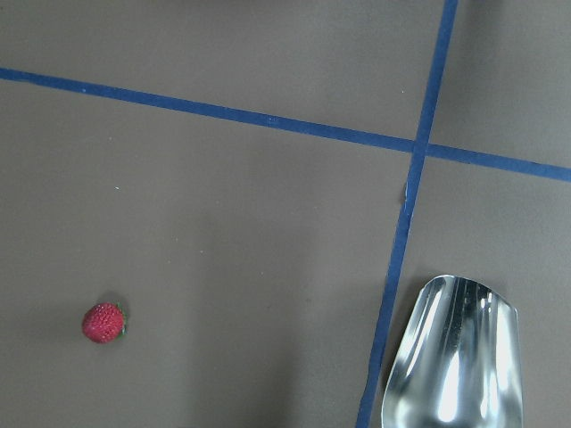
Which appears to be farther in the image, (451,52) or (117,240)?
(117,240)

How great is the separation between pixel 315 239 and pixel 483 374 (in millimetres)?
159

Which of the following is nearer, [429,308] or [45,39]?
[429,308]

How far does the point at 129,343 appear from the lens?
13.85 inches

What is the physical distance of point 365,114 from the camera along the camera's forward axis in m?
0.33

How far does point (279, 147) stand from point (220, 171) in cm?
5.3

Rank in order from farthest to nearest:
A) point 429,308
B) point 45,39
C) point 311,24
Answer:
point 45,39
point 311,24
point 429,308

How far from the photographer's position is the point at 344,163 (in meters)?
0.33

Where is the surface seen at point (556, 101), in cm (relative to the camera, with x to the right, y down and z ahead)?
(20.8, -8.6, 31.8)

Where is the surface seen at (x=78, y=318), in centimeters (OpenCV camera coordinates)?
(-18.0, 9.2, 35.6)

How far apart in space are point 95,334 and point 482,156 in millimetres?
336

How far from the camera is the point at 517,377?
0.30 m

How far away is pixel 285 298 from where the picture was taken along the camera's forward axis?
1.111 feet

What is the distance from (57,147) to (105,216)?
0.07 meters

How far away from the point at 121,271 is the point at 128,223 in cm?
4.2

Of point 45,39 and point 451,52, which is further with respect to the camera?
point 45,39

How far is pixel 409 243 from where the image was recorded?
0.33 metres

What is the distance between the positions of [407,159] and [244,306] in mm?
178

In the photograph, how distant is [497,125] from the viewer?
0.32 m

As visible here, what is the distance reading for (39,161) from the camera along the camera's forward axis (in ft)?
1.18

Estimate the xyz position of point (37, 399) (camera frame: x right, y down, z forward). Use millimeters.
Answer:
(-219, 164, 360)

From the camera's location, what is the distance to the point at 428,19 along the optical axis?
327 mm

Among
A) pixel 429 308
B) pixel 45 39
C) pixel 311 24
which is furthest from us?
pixel 45 39
